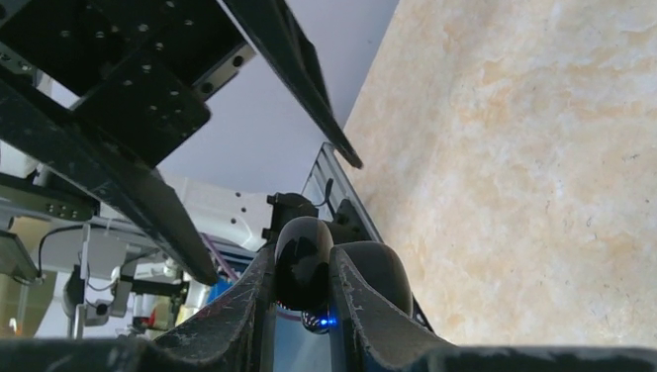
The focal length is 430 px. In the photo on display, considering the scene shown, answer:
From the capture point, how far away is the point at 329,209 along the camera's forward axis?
75.9 centimetres

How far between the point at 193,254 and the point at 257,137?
69.1 centimetres

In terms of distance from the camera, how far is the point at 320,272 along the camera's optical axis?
14.5cm

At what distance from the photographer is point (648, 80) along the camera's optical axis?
0.982ft

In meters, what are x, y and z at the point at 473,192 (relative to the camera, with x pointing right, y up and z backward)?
(0.145, -0.007, -0.433)

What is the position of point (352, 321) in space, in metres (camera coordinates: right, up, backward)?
(0.005, -0.028, -0.088)

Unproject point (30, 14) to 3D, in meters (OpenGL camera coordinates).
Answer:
(-0.110, 0.063, -0.154)

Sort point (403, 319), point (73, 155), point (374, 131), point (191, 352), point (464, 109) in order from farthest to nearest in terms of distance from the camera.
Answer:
1. point (374, 131)
2. point (464, 109)
3. point (73, 155)
4. point (403, 319)
5. point (191, 352)

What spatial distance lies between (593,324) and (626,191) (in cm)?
9.3

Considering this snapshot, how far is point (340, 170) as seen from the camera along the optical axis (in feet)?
2.499

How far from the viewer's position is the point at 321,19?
75.5cm

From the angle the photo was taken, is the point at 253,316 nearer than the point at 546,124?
Yes

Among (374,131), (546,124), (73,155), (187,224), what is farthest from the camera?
(374,131)

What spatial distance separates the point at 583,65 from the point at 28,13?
1.229 ft

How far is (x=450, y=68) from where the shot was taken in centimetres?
52.9

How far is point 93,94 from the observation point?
175mm

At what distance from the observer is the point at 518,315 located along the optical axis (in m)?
0.344

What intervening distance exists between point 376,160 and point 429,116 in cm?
12.7

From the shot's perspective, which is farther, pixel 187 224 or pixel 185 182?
pixel 185 182

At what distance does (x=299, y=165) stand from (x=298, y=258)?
753 millimetres

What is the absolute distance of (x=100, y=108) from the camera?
0.180 metres

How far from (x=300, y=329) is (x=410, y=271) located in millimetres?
312

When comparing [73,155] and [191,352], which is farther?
[73,155]
